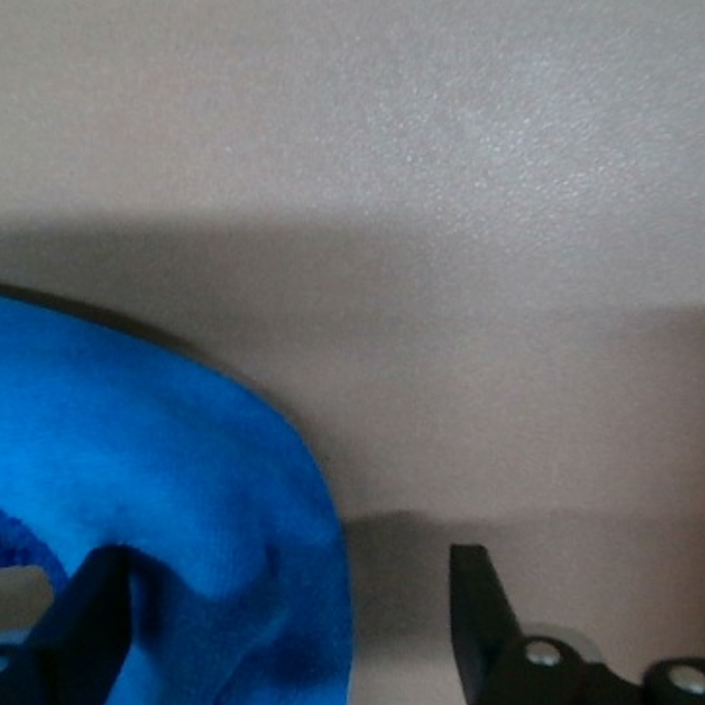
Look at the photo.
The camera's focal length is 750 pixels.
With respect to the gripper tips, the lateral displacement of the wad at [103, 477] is 3.3 cm to the left.
